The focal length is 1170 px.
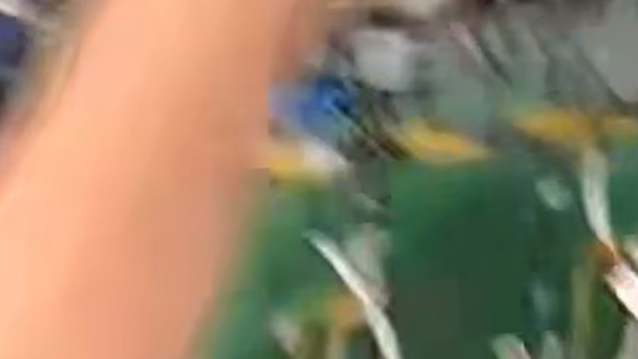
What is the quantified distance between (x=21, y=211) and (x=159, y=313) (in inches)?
1.83

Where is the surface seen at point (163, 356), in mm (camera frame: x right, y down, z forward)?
(-40, 46, 301)

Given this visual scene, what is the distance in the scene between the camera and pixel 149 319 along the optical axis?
0.973 ft

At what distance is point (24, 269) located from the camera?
271 millimetres

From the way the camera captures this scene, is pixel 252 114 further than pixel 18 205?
Yes

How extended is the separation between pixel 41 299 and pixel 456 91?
0.977 metres

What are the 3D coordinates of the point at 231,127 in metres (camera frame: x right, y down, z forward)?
(-0.022, -0.013, 0.299)

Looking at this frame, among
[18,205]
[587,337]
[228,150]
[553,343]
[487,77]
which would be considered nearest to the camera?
[18,205]

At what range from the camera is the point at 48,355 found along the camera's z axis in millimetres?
275

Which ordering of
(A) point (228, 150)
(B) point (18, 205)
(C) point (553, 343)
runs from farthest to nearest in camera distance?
1. (C) point (553, 343)
2. (A) point (228, 150)
3. (B) point (18, 205)

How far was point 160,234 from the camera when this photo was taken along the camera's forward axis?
295 mm

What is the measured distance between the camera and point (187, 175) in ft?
0.969

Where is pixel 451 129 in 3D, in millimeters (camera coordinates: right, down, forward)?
(141, -53, 1244)

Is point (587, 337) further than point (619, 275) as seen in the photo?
Yes

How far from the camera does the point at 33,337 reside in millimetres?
272

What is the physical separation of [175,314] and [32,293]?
0.141 feet

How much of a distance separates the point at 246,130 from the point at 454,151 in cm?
95.0

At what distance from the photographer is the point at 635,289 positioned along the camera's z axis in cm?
64.8

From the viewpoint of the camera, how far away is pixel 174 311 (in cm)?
30.1

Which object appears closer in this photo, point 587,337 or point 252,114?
point 252,114

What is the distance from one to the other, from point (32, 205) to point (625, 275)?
0.452 metres

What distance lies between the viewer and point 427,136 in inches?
49.46
